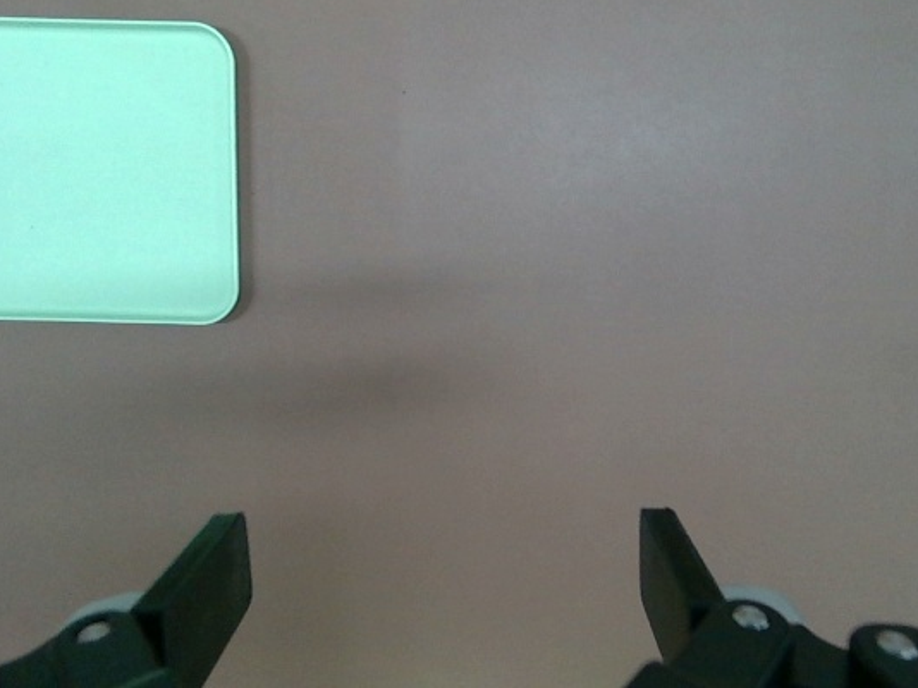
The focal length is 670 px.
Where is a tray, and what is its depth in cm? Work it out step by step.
Pixel: (85, 133)
Edges: (86, 21), (86, 320)
Size in the image = 320 - 21 = 299 px
Real size ≈ 26.6 cm
Distance = focal length × real size / size in the image = 670 × 26.6 / 299 = 59.6 cm
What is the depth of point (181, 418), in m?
0.620
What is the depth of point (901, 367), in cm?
61.3
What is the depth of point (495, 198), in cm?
59.7
